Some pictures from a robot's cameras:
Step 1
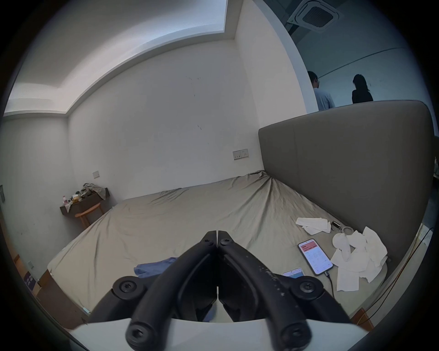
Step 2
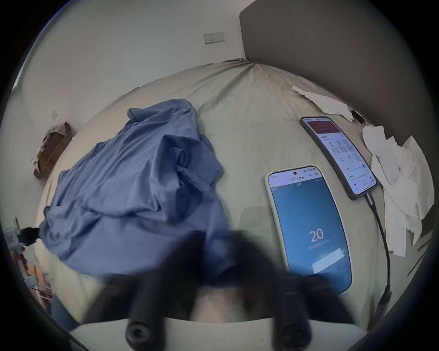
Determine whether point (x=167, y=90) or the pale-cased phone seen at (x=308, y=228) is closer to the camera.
The pale-cased phone seen at (x=308, y=228).
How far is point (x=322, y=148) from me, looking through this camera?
14.5 centimeters.
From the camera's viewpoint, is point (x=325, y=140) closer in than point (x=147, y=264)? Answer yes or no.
No.
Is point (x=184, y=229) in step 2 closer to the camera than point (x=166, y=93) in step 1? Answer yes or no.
Yes.
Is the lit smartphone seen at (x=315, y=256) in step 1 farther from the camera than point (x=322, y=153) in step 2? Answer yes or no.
Yes.
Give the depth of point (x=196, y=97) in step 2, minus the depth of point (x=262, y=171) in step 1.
-115.6 centimeters.
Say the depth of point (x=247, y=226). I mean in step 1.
61.5 centimeters.
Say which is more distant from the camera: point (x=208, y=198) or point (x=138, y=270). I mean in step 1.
Point (x=208, y=198).
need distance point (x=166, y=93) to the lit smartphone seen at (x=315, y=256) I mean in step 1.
185.6 centimeters.
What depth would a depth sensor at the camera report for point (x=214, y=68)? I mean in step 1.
121.0 centimeters.
